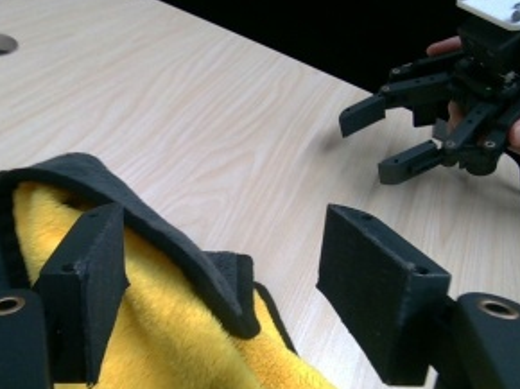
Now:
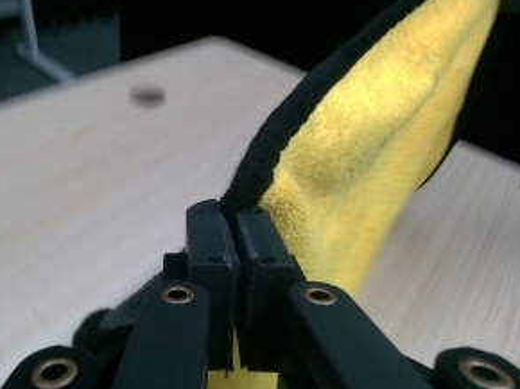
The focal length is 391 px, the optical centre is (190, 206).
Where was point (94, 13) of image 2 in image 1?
out of view
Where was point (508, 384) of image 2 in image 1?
on the gripper
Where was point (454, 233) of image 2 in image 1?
[370, 200]
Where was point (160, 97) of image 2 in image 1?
[9, 45]
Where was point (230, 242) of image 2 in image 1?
on the gripper
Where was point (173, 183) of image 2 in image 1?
[14, 164]
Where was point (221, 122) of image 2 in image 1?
[91, 76]
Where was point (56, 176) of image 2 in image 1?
out of view
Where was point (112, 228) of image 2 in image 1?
out of view
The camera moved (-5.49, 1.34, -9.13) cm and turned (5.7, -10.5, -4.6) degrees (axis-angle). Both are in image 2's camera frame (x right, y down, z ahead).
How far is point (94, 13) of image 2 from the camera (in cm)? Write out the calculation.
In image 1: out of view, so can't triangulate
Depth by eye ≈ 254.6 cm
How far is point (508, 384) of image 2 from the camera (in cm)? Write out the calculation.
In image 1: it moves with the camera, so can't triangulate
Depth by eye ≈ 5.2 cm
